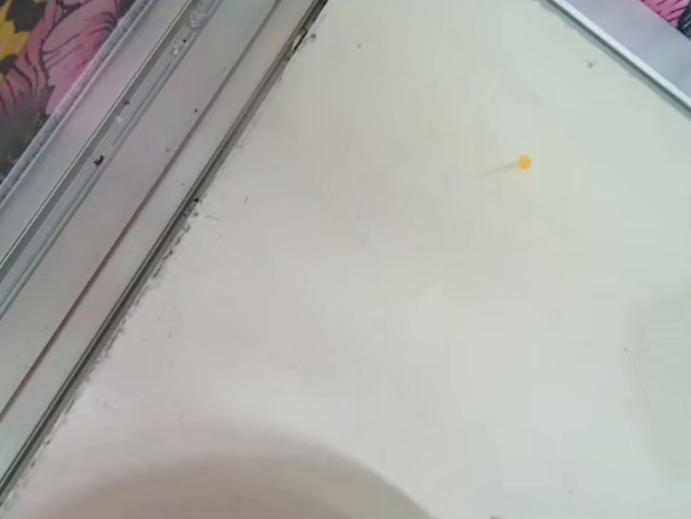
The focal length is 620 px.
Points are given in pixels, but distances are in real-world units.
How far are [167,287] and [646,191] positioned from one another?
0.499ft

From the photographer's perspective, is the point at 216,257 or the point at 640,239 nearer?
the point at 216,257

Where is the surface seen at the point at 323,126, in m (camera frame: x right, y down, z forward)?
(-0.008, -0.036, 0.177)

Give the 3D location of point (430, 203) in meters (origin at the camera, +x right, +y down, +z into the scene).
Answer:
(0.024, -0.016, 0.185)

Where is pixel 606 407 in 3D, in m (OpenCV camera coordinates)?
(0.075, 0.040, 0.194)

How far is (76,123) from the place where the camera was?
0.642ft

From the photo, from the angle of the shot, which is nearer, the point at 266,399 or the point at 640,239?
the point at 266,399

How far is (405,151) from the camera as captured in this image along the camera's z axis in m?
0.184

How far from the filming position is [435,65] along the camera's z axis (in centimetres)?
19.1

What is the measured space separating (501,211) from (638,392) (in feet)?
0.213

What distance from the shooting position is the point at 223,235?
16.5cm

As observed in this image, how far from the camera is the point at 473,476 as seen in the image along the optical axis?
7.06 inches

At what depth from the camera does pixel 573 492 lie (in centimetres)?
18.8

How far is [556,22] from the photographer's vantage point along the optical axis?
0.676ft

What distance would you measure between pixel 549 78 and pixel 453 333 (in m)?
0.083

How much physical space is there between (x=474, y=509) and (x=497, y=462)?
0.014m

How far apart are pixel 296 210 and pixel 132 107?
7.5 centimetres

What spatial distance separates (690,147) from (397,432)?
13.2 centimetres

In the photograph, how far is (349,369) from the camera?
0.172 metres

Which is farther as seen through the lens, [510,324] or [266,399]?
[510,324]

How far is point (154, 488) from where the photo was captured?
152mm

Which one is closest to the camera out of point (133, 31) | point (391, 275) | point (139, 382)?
point (139, 382)

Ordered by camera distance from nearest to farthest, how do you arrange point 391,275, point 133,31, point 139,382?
point 139,382 < point 391,275 < point 133,31
